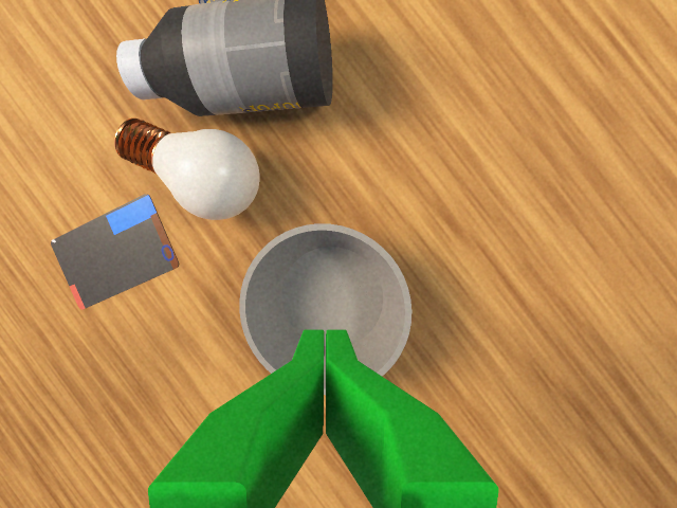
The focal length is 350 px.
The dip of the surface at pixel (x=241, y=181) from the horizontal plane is 61°.
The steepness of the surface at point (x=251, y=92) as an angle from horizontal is 59°.
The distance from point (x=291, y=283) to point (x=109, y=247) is 13.3 cm.
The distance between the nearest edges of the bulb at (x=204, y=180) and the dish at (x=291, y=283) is 2.8 cm.
